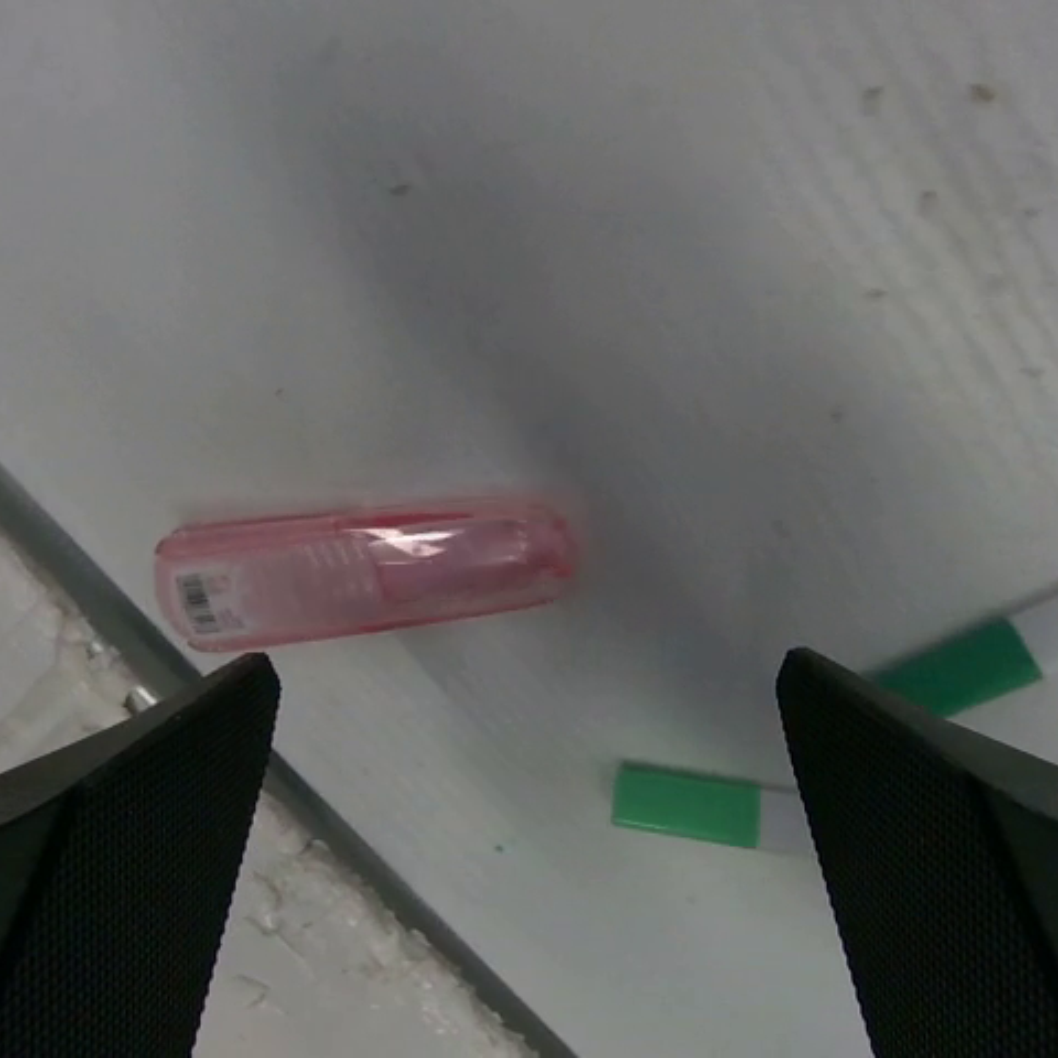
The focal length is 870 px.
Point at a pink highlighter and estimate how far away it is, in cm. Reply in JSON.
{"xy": [256, 583], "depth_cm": 17.2}
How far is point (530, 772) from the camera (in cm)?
19.1
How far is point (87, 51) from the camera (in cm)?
14.6
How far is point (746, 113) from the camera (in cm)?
13.3
